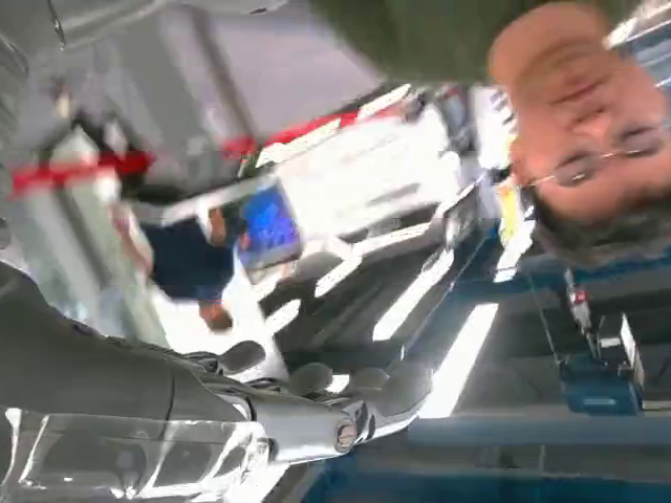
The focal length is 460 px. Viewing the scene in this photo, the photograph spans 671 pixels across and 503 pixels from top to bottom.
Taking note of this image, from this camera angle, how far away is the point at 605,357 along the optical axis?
1.860m

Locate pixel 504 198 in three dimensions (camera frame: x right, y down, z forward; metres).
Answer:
(0.669, -0.210, 1.831)

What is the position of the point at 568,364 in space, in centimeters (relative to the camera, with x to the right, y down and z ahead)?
(101.7, 49.4, 201.4)

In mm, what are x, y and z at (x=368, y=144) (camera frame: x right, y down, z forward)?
(534, -1776, 7552)

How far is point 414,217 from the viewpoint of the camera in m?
7.640

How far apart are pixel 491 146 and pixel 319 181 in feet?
21.145

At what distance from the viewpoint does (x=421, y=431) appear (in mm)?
2554

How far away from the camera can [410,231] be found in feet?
25.258

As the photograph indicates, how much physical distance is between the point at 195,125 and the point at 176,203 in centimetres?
31.6

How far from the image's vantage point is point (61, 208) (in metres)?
3.517

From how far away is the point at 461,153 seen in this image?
6.554ft

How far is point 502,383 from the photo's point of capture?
3138mm

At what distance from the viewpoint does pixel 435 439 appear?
2.533 metres

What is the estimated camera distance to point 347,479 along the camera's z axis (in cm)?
243.7
